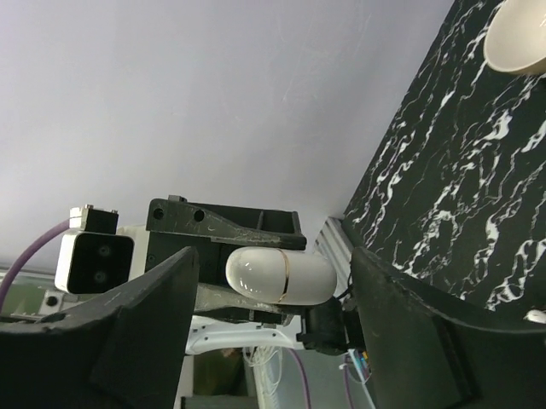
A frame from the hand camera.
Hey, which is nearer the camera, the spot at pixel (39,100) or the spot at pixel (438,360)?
spot at pixel (438,360)

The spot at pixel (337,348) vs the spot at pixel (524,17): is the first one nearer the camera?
no

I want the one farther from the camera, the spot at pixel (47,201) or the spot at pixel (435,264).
spot at pixel (47,201)

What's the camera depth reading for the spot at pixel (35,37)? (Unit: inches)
20.7

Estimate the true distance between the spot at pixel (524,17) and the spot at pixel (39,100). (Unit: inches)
28.8

